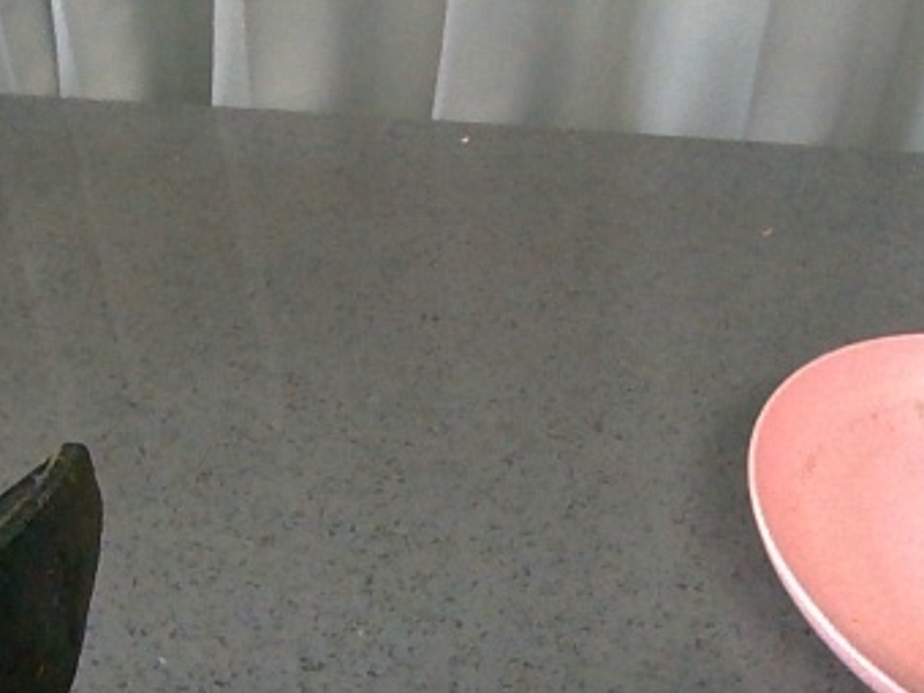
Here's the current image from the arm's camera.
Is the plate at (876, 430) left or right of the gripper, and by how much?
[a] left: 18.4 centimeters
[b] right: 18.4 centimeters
b
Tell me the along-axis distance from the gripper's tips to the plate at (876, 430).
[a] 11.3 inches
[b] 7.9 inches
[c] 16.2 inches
a
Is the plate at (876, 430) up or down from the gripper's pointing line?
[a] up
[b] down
b
